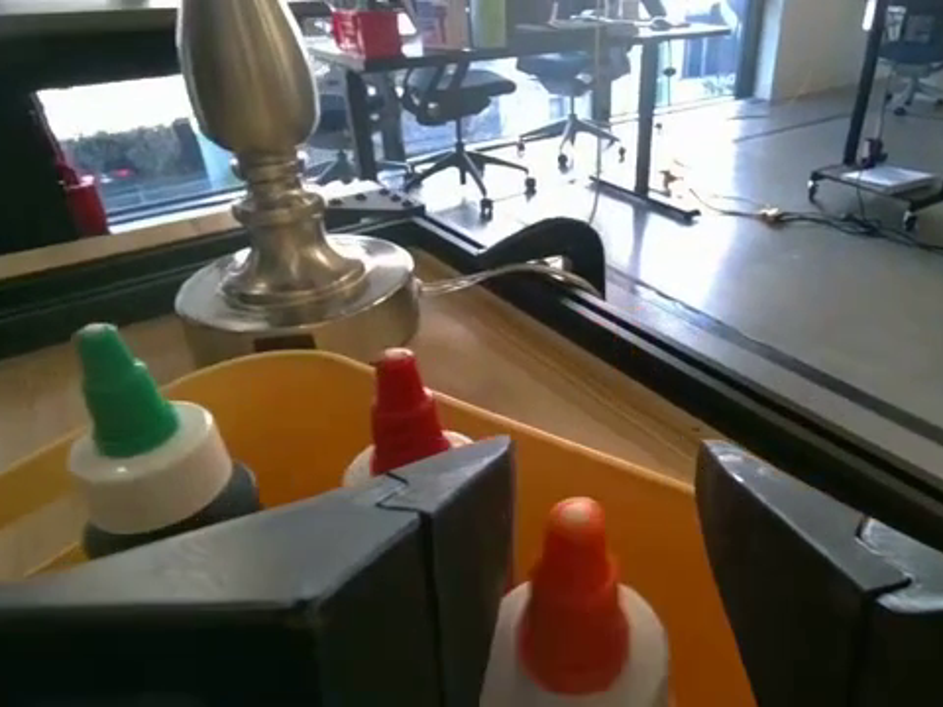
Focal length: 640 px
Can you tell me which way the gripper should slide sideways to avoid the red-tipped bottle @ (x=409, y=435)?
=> Right.
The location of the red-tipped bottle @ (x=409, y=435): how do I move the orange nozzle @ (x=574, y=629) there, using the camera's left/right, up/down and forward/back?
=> Left 2.9 centimeters; up 2.3 centimeters; forward 3.1 centimeters.
